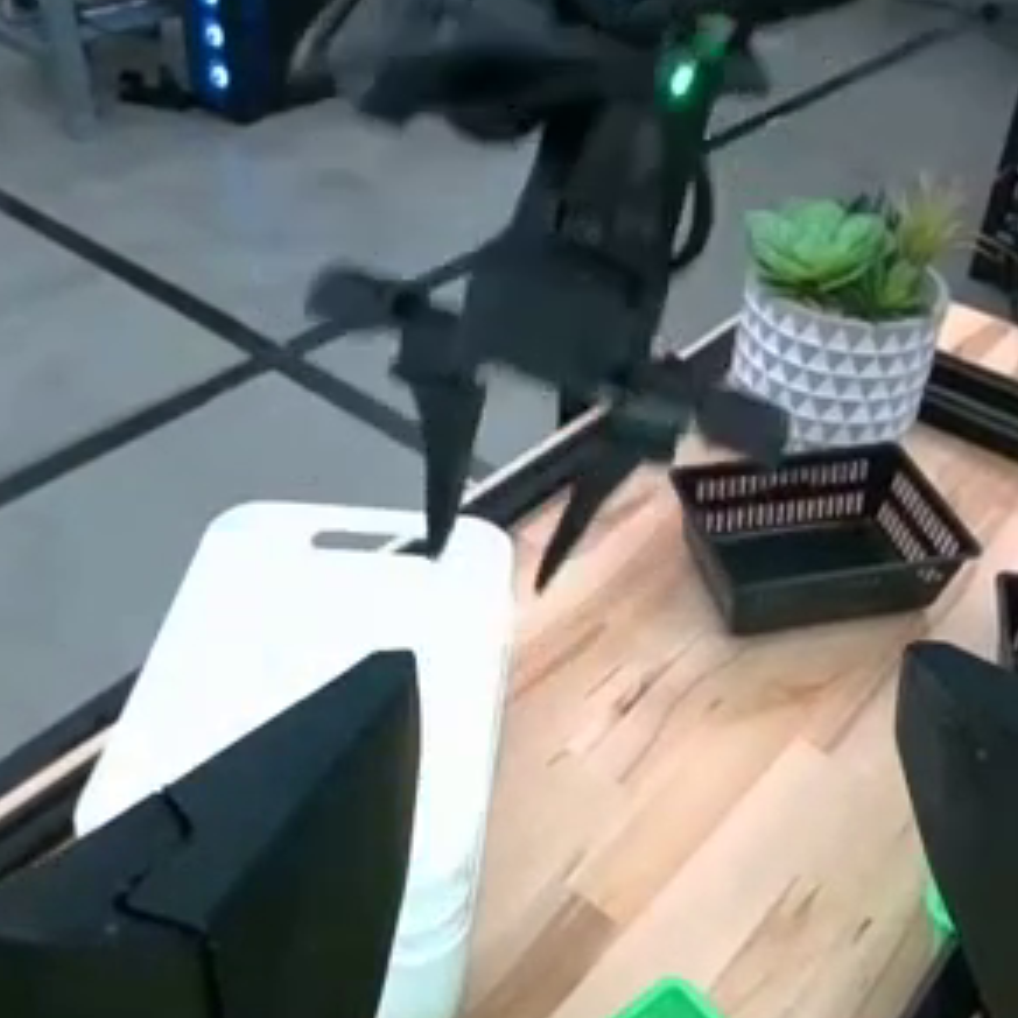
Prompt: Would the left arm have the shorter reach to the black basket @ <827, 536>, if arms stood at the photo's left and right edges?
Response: no

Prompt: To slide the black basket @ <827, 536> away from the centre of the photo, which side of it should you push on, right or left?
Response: left

